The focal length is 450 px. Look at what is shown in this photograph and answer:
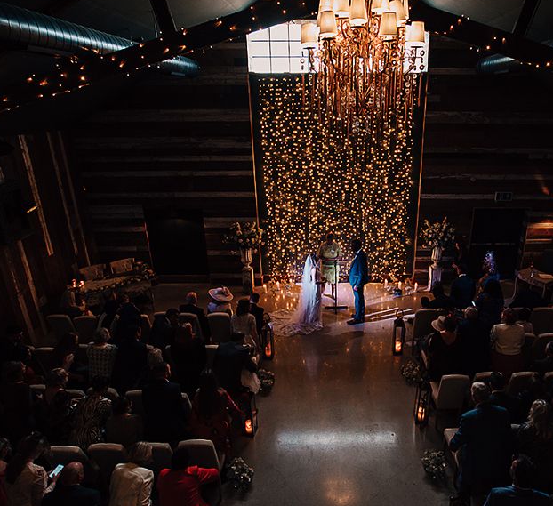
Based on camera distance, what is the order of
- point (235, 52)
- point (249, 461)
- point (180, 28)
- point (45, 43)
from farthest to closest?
1. point (235, 52)
2. point (180, 28)
3. point (249, 461)
4. point (45, 43)

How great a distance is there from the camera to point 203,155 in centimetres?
998

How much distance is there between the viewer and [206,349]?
6232 millimetres

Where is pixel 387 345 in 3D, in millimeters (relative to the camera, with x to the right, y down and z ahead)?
(1948, 1628, 7956)

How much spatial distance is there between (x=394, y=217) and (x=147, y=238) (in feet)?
18.8

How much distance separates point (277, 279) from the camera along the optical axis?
10740mm

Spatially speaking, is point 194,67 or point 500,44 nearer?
point 500,44

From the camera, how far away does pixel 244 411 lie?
231 inches

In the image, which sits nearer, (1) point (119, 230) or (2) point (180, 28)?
(2) point (180, 28)

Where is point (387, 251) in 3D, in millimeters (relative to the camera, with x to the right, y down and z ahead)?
(2541, -40, 10388)

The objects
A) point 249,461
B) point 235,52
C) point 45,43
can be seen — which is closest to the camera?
point 45,43

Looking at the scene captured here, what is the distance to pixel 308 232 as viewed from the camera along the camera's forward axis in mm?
10349

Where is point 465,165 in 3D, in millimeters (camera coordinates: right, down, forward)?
(4053, -1868, 9723)

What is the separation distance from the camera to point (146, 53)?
17.7ft

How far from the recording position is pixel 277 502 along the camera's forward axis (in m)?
4.89

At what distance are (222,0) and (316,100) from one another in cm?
381

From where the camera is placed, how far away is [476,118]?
941cm

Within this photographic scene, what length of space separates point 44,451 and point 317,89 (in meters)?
4.43

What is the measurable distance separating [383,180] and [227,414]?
6.64 meters

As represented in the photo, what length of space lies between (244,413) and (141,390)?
127 cm

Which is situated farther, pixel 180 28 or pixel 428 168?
pixel 428 168

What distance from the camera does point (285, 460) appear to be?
548cm

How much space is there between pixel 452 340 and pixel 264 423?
272cm
